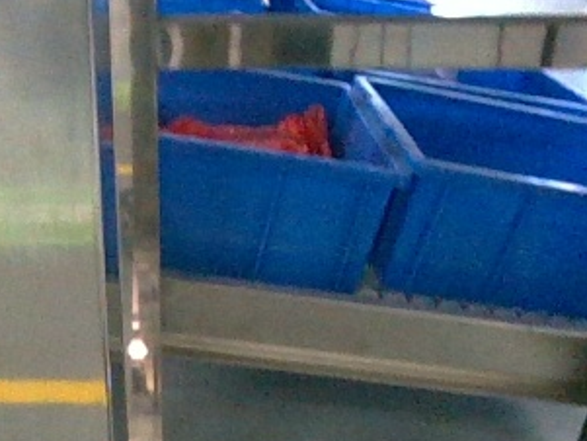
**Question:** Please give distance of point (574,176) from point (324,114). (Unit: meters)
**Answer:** 0.426 metres

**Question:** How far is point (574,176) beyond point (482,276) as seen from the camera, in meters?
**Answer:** 0.317 metres

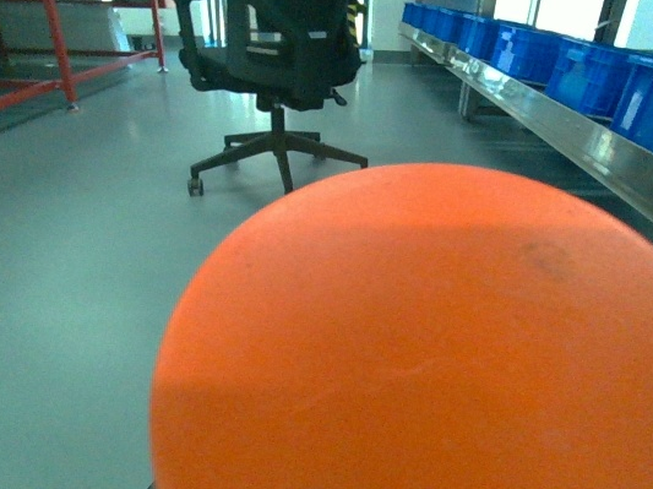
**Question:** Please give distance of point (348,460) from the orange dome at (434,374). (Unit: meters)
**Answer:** 0.016 metres

